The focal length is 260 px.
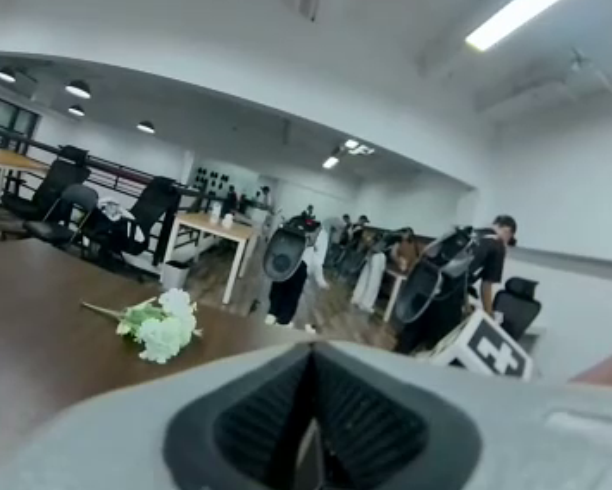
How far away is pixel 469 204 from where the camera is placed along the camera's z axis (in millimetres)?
3477

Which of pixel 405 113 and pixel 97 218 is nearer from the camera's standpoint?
pixel 97 218

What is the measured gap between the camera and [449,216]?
4.179m

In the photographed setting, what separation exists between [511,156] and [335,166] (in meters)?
3.267

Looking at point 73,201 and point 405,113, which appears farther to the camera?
point 405,113

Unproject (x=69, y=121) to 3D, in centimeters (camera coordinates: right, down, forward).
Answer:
(-522.4, -258.4, 411.1)

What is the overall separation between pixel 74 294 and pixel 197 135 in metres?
5.038

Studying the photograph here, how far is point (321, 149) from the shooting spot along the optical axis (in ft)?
16.895

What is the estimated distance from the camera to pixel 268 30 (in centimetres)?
259.1

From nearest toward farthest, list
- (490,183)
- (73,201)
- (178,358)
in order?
(178,358), (73,201), (490,183)

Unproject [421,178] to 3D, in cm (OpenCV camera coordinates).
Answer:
(243.8, -136.1, 509.9)

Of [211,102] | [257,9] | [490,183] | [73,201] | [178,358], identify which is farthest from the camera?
[211,102]

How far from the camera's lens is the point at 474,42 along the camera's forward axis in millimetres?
1642

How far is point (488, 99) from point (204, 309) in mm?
4152

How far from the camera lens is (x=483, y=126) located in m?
3.187

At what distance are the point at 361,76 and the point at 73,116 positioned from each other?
6004 mm

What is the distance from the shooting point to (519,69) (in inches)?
87.28

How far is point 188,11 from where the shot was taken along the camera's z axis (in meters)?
2.392

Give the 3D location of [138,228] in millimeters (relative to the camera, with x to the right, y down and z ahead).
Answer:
(-1720, -139, 2397)

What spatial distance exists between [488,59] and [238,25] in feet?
10.349

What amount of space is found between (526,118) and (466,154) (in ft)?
3.297

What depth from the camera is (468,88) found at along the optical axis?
3021 millimetres

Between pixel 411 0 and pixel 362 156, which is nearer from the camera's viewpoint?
pixel 411 0
